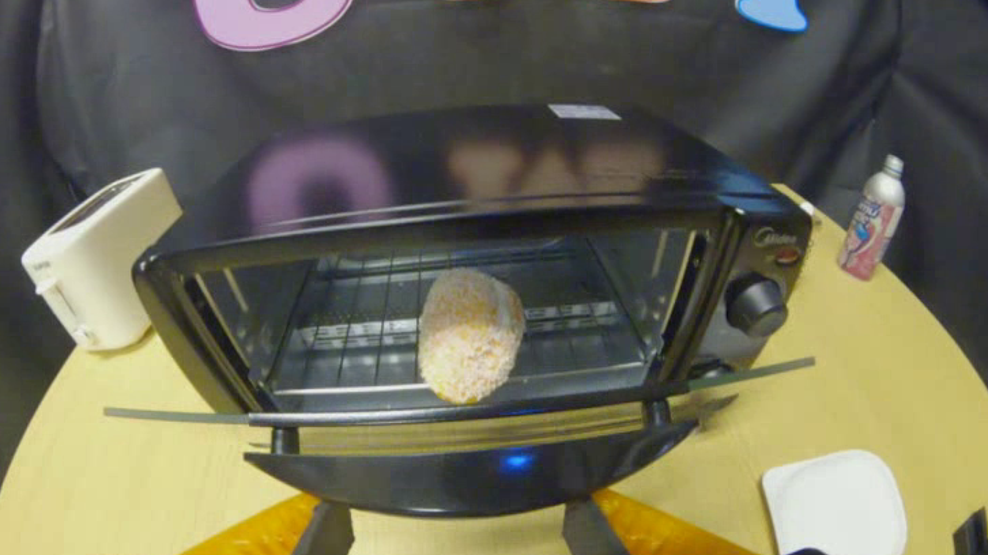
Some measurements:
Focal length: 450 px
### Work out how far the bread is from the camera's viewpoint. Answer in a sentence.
Relative to the camera, the bread sits at a depth of 228mm.

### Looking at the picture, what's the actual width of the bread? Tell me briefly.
The bread is roughly 54mm across.

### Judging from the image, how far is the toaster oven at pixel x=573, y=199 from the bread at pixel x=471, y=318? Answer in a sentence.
The real-world distance between the toaster oven at pixel x=573, y=199 and the bread at pixel x=471, y=318 is approximately 88mm.

